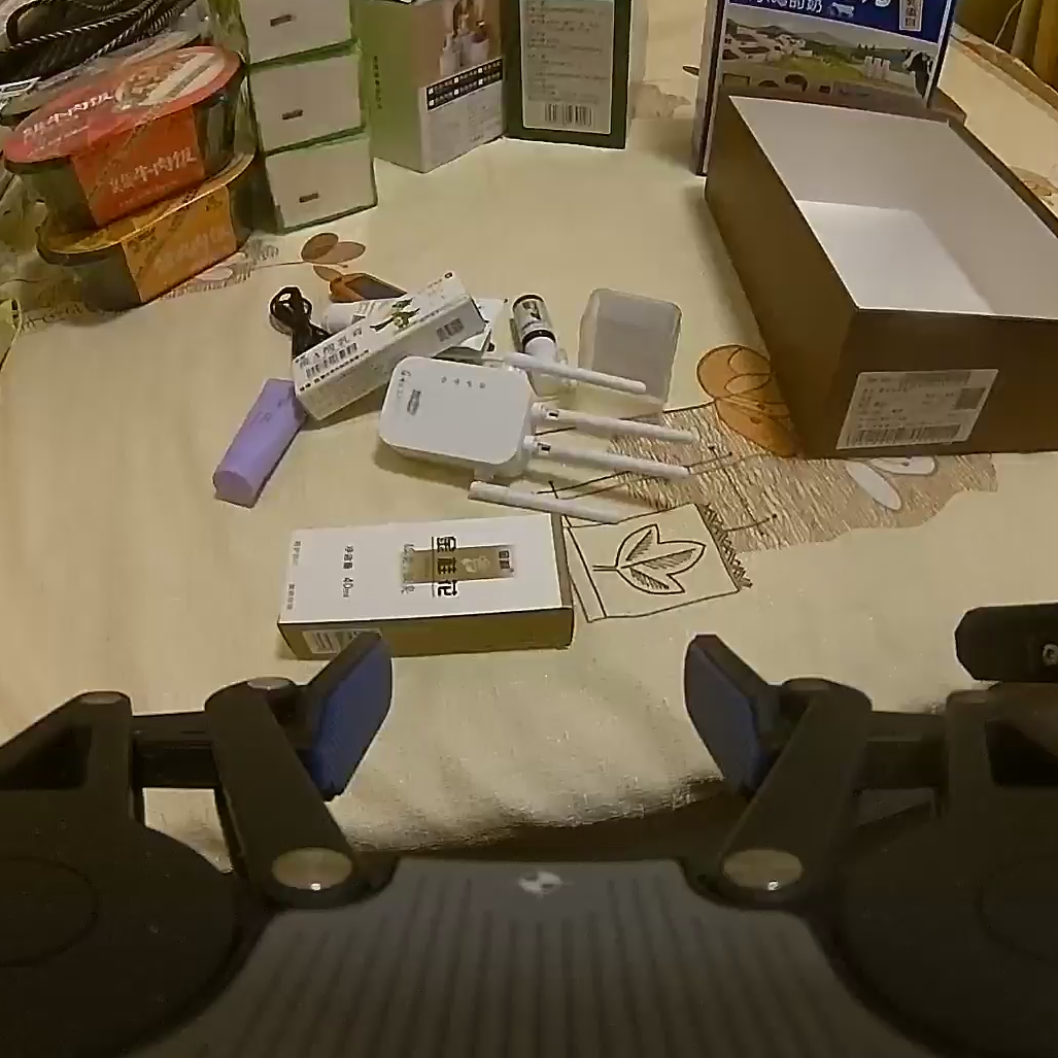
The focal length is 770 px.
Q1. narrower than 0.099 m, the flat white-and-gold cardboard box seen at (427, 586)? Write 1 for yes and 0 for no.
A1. 1

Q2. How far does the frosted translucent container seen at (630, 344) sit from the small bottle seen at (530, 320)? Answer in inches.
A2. 4.0 in

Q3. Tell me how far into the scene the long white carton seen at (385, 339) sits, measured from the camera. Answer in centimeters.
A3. 46.9 cm

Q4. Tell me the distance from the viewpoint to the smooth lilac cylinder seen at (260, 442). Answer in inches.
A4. 17.9 in

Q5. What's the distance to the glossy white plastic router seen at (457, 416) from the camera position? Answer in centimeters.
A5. 44.3 cm

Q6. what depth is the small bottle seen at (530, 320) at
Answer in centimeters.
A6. 53.0 cm

